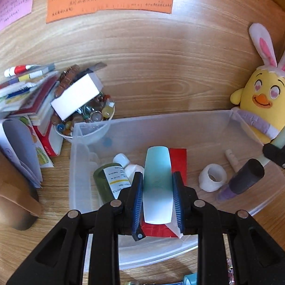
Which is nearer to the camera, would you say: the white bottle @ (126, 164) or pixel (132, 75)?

The white bottle @ (126, 164).

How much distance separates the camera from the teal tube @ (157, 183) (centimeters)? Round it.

Somewhere near 11 centimeters.

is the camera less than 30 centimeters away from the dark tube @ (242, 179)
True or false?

true

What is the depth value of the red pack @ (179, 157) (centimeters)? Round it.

It's roughly 20 centimeters from the lens.

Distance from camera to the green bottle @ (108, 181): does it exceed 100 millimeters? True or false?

true

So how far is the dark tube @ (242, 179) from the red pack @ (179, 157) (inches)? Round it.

Looks like 4 inches.

